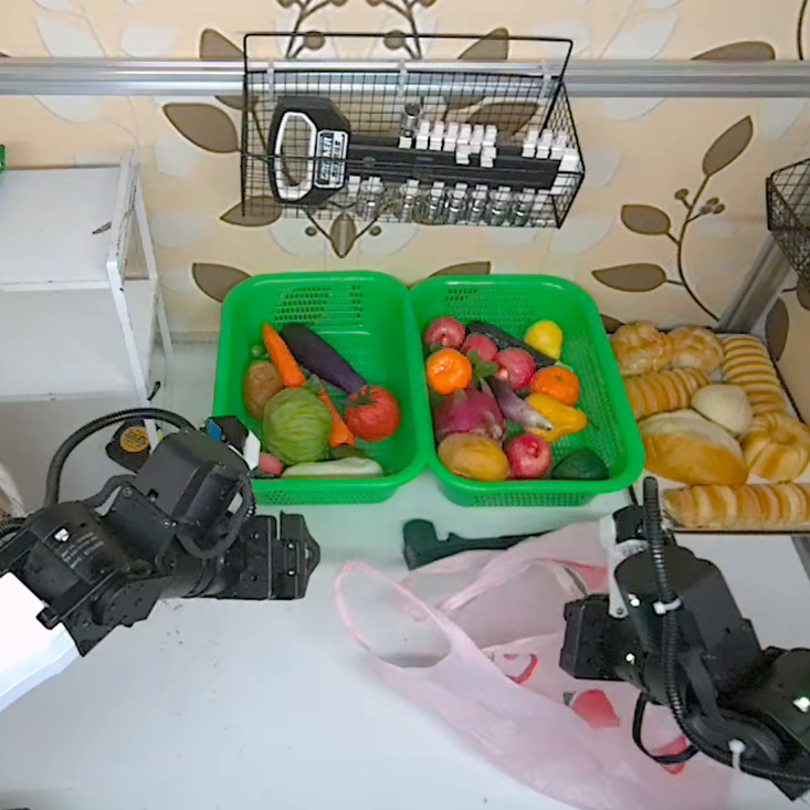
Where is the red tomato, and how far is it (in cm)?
(370, 416), 104.3 cm
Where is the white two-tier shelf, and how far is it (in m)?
(55, 293), 0.825 m
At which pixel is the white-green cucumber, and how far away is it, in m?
(346, 467), 1.023 m
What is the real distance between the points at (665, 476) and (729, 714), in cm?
56.9
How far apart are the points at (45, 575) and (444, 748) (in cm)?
53.3
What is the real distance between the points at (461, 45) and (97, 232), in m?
0.462
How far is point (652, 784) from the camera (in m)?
0.802
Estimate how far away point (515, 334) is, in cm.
118.6
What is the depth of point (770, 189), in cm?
86.9
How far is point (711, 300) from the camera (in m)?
1.198
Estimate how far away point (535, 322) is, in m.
1.182
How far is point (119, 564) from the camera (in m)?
0.485
